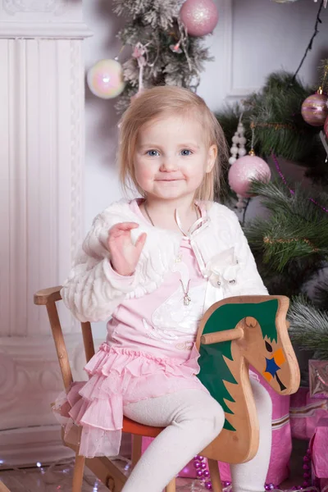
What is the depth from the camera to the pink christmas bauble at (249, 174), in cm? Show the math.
Opposite edges: (230, 188), (265, 162)
Physical size parallel to the image plane ≈ 8.6 cm
Size in pixels = sqrt((265 - 230)^2 + (188 - 162)^2) = 44 px
Focal length ≈ 1400 px
Distance = focal length * physical size / size in pixels = 1400 * 8.6 / 44 = 273.6 cm
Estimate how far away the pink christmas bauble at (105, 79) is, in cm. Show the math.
Opposite edges: (105, 59), (105, 99)
Physical size parallel to the image plane ≈ 8.2 cm
Size in pixels = 99 - 59 = 40 px
Distance = focal length * physical size / size in pixels = 1400 * 8.2 / 40 = 287.0 cm
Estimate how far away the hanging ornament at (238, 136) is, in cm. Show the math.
Opposite edges: (241, 114), (234, 162)
Physical size parallel to the image plane ≈ 9.7 cm
Size in pixels = sqrt((241 - 234)^2 + (162 - 114)^2) = 49 px
Distance = focal length * physical size / size in pixels = 1400 * 9.7 / 49 = 277.1 cm
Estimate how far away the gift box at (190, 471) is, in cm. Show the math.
Opposite edges: (141, 438), (291, 437)
Physical size parallel to the image plane ≈ 29.8 cm
Size in pixels = sqrt((291 - 141)^2 + (438 - 437)^2) = 150 px
Distance = focal length * physical size / size in pixels = 1400 * 29.8 / 150 = 278.1 cm
